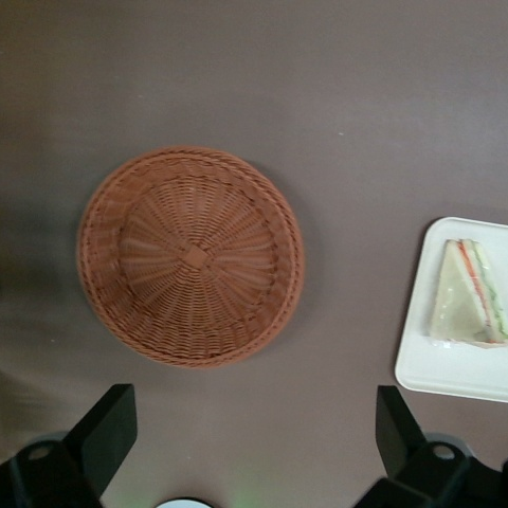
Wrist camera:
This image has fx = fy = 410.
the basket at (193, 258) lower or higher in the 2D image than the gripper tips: higher
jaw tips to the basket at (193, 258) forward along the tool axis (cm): 41.0
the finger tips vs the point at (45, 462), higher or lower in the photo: higher
